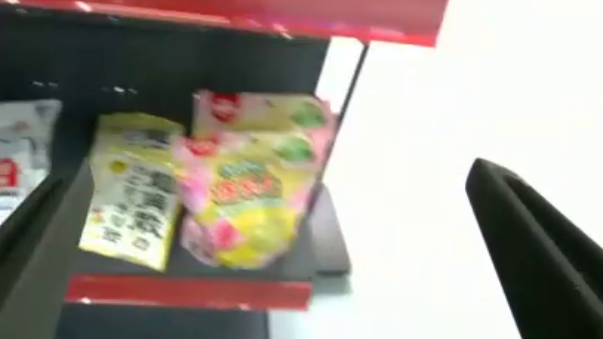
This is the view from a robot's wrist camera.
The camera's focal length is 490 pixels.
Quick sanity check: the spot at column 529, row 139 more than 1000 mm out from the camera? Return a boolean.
True
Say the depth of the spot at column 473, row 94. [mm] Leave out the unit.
2019
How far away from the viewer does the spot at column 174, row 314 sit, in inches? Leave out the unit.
38.5
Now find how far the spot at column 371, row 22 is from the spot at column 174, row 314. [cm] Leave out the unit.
81.2
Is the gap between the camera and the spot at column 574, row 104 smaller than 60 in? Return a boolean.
False
